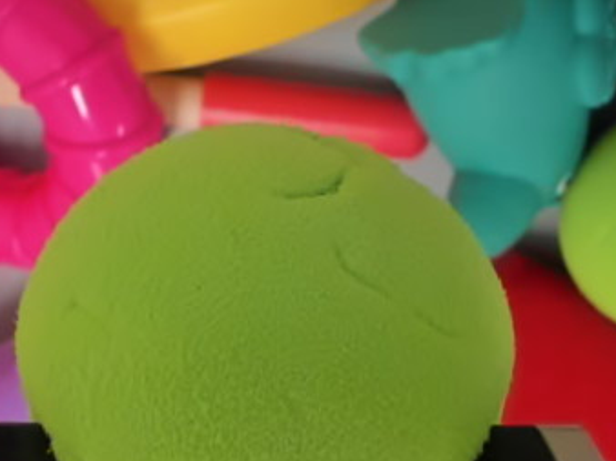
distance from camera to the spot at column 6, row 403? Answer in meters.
0.24 m
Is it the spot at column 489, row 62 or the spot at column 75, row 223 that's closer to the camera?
The spot at column 75, row 223
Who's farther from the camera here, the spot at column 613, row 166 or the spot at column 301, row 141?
The spot at column 613, row 166
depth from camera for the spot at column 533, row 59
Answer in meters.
0.20 m
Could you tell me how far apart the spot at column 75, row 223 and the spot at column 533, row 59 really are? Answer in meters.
0.13 m
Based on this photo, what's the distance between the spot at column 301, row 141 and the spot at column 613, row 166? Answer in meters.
0.14 m
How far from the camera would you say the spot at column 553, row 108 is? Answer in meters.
0.21 m
